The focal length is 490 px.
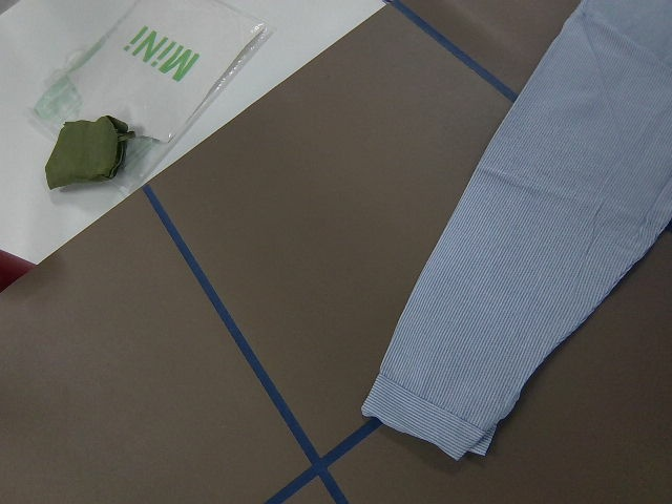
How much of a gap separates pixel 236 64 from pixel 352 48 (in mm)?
255

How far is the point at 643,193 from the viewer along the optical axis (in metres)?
0.478

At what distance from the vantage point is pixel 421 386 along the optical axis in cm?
45.7

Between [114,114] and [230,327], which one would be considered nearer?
[230,327]

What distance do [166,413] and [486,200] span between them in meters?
0.401

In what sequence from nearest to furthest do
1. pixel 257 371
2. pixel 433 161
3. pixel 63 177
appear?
pixel 257 371 → pixel 433 161 → pixel 63 177

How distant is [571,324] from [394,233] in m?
0.192

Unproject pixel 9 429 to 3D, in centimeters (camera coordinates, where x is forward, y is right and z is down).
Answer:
(53.8, -36.2, 19.4)

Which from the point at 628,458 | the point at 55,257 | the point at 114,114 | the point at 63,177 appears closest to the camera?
the point at 628,458

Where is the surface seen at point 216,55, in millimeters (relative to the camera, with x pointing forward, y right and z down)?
(808, -198, -331)

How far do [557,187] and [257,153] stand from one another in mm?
340

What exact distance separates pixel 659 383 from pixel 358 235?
12.11 inches

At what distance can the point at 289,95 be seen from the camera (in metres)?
0.618

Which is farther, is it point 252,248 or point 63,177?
point 63,177

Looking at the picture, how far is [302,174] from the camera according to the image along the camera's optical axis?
0.572m

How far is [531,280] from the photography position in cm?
47.3

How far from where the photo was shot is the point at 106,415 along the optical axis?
520mm

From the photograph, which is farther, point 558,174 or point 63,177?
point 63,177

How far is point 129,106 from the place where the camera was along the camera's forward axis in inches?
31.83

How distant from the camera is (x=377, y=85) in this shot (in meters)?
0.593

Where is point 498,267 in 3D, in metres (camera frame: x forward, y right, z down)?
(0.483, 0.160, 0.012)

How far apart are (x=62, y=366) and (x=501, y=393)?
471 millimetres

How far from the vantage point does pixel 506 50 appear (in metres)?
0.570
